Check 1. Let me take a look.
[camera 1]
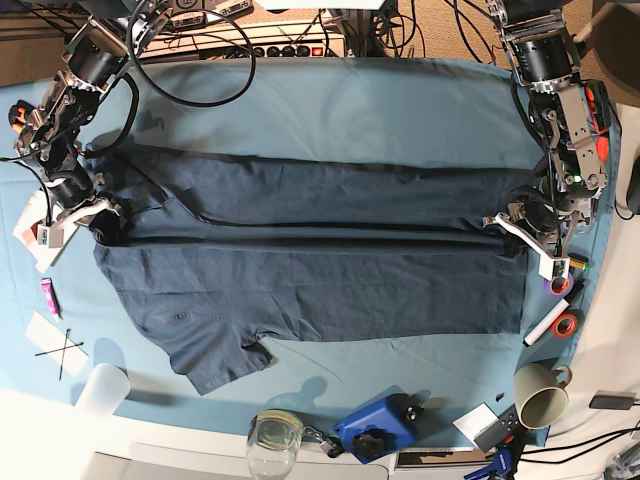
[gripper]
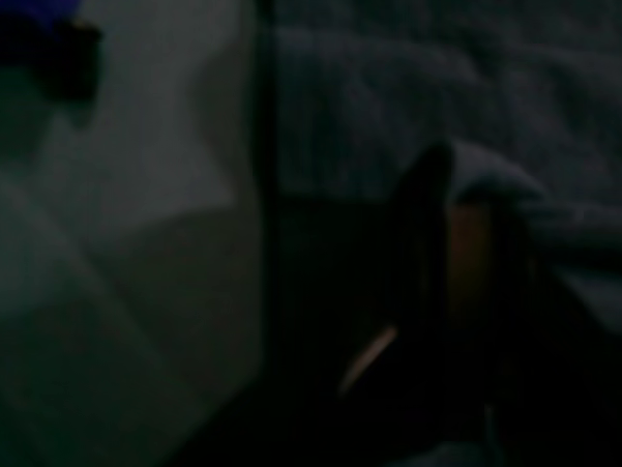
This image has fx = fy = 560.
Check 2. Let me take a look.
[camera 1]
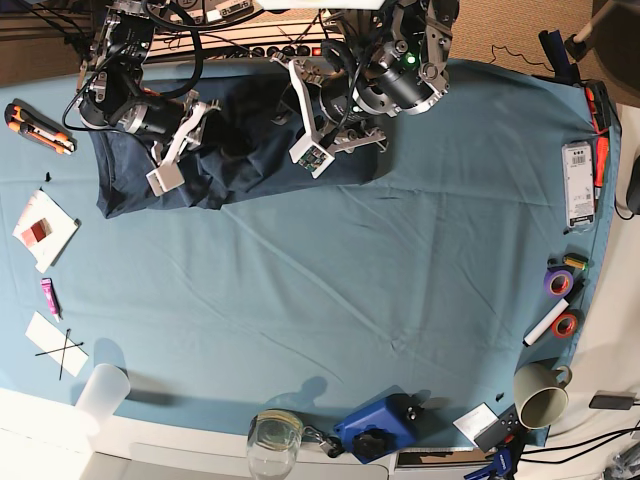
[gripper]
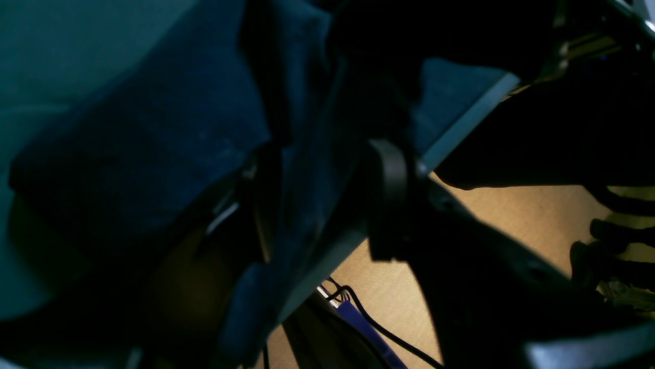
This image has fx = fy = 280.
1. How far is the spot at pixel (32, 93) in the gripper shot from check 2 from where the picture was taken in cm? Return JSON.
{"answer_cm": 14.1}
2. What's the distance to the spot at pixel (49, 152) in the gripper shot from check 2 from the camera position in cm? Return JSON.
{"answer_cm": 14.0}
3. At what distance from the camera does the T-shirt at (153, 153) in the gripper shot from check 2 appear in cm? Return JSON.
{"answer_cm": 15.1}
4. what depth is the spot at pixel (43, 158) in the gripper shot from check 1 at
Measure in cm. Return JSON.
{"answer_cm": 14.1}
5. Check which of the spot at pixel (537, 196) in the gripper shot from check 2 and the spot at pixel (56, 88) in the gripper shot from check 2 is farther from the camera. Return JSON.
{"answer": "spot at pixel (537, 196) in the gripper shot from check 2"}
